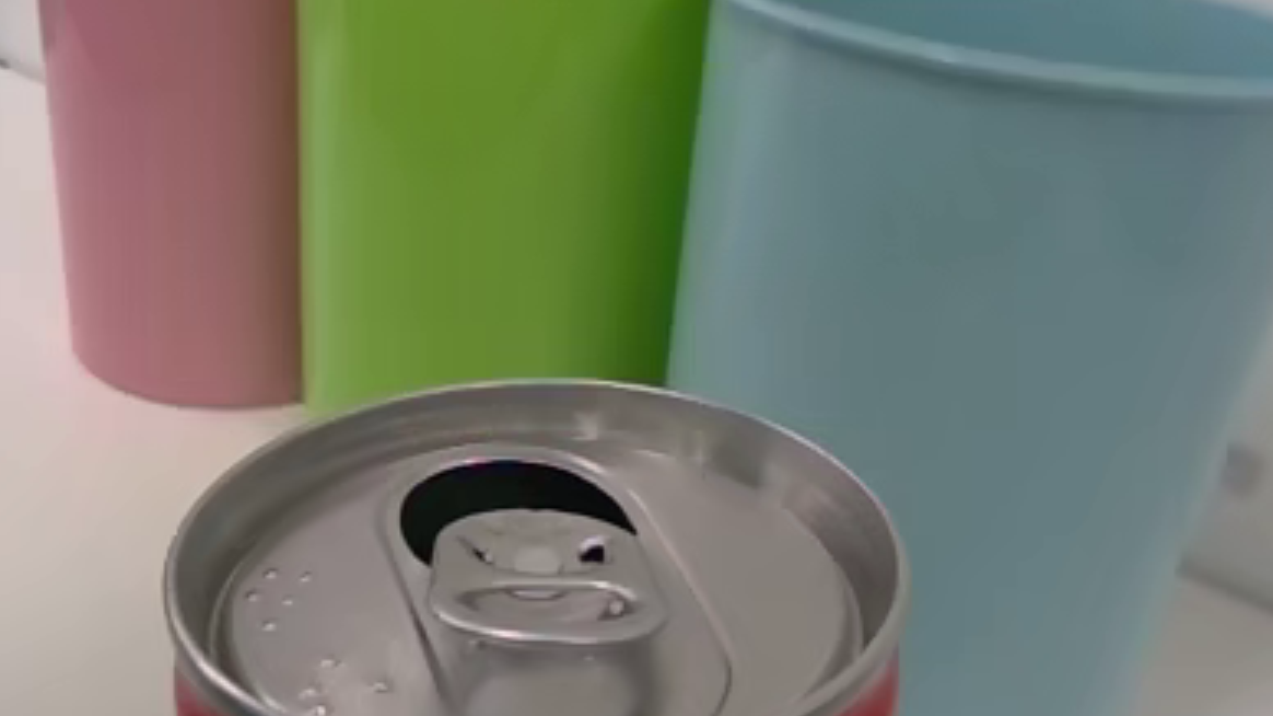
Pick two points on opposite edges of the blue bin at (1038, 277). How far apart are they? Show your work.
True span ≈ 13.9 cm
Edge pixels: (670, 371), (1225, 425)
Apparent span = √((1225 − 670)² + (425 − 371)²) = 558 px
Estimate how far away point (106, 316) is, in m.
0.535
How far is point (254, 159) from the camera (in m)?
0.492
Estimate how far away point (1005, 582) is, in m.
0.314
